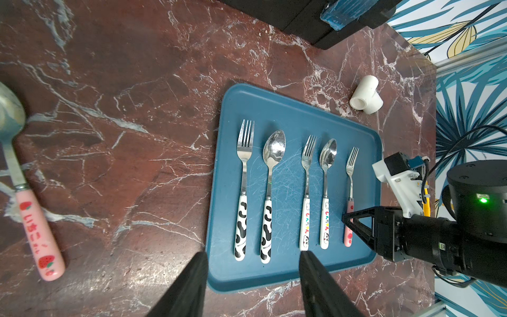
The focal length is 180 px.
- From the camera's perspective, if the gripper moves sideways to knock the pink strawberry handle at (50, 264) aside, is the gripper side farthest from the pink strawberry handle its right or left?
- Right.
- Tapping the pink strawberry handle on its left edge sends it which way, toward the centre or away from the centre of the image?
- Toward the centre.
